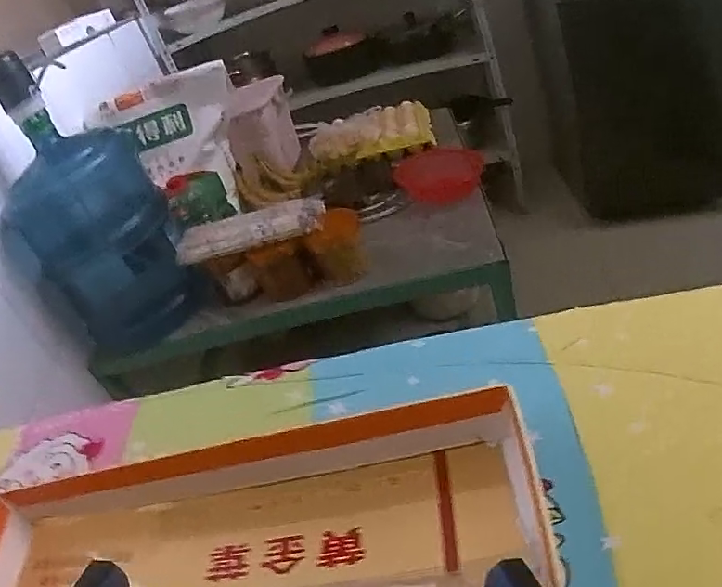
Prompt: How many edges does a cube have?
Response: A cube has twelve edges.

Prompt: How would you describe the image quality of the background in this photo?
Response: The background is dim and somewhat blurry.

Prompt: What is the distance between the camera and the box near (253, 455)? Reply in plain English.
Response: Around 0.26 metres.

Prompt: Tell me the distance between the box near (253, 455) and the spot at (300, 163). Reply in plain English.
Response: I'd say 1.21 metres.

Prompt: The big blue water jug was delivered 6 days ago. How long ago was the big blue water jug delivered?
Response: 6 days ago

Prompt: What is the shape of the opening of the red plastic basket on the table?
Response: round

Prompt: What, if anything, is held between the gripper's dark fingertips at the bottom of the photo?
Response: nothing clearly visible

